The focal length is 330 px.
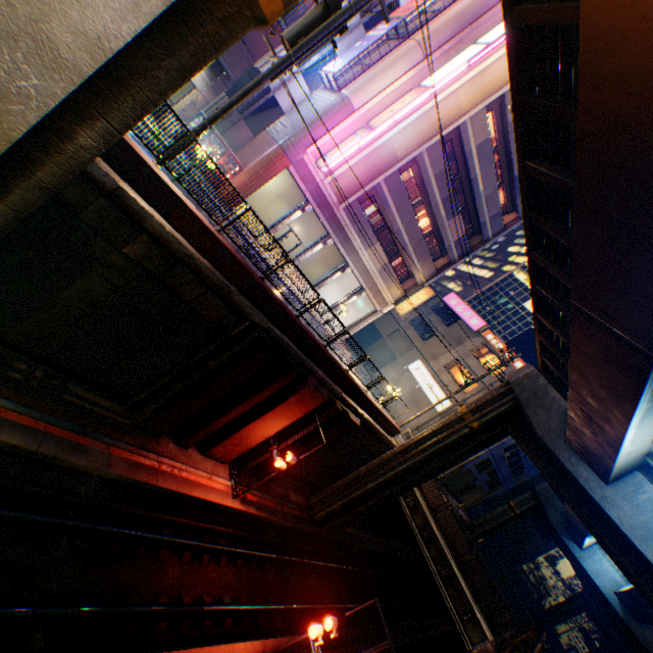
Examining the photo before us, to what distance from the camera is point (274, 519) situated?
1658 cm

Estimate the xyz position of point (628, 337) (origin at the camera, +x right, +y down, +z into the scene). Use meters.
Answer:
(6.50, 0.23, 7.04)

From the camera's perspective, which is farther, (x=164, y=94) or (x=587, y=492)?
(x=587, y=492)

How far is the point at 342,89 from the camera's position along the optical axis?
18.6 metres

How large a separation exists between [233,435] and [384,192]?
17.3 meters

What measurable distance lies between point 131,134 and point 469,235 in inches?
996

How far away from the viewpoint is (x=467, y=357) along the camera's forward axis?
32.8 metres

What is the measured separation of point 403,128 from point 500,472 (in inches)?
1377

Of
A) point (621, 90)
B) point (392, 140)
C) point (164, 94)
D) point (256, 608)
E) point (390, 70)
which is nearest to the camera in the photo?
point (621, 90)

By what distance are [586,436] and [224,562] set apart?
15.4 meters

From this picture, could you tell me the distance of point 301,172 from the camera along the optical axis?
19453mm

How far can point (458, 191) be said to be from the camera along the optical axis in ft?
82.4

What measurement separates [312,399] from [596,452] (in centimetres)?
1138

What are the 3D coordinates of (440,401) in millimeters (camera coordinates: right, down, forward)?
(7426, 4895, 21312)

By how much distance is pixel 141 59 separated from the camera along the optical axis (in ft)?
17.0

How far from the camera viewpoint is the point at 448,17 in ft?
56.3

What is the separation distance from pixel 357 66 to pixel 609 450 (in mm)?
23215

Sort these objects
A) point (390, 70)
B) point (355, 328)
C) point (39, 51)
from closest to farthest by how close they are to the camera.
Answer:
point (39, 51) < point (390, 70) < point (355, 328)

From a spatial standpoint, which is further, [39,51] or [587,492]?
[587,492]

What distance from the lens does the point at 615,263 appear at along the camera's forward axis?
20.1 ft

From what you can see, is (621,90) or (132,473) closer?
(621,90)

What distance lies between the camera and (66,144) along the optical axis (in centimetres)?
554

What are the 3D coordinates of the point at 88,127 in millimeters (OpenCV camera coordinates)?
(-3999, -3348, 5480)
